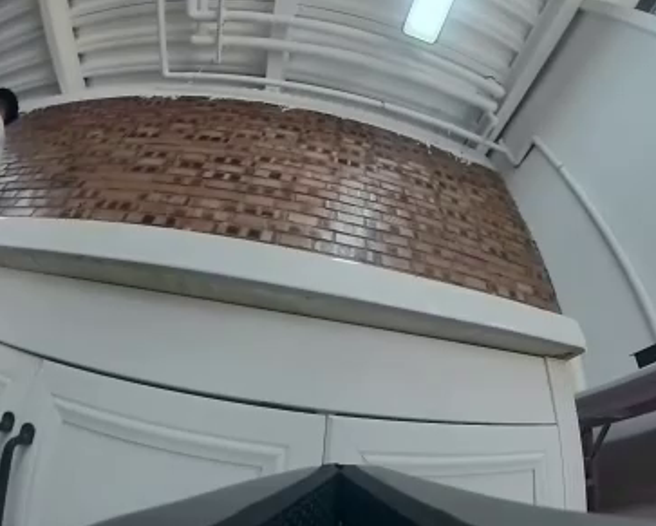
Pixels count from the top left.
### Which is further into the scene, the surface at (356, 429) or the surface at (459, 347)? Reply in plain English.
That would be the surface at (459, 347).

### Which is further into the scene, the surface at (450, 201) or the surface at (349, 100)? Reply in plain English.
That would be the surface at (349, 100).

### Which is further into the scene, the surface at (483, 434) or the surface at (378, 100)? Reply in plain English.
That would be the surface at (378, 100).

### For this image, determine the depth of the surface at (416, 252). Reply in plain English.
About 1098 mm from the camera.

